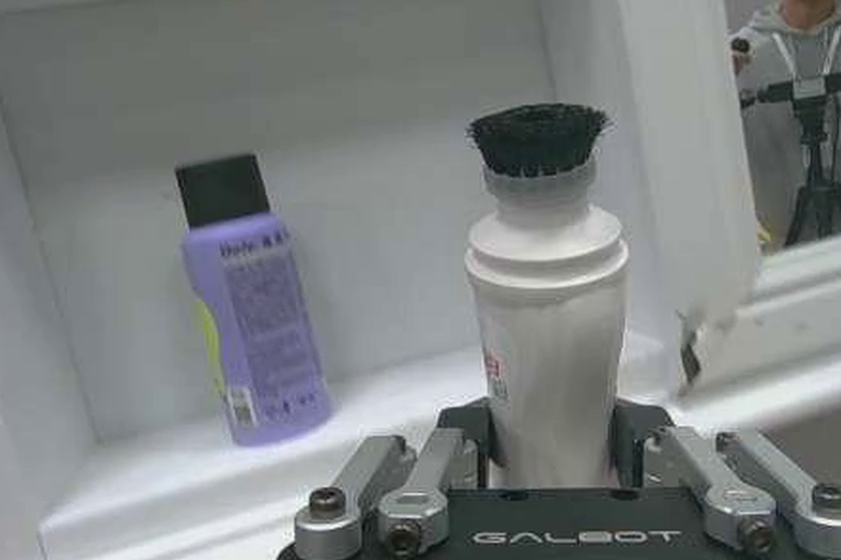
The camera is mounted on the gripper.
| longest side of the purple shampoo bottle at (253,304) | 12.0cm |
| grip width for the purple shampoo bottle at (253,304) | 3.8cm |
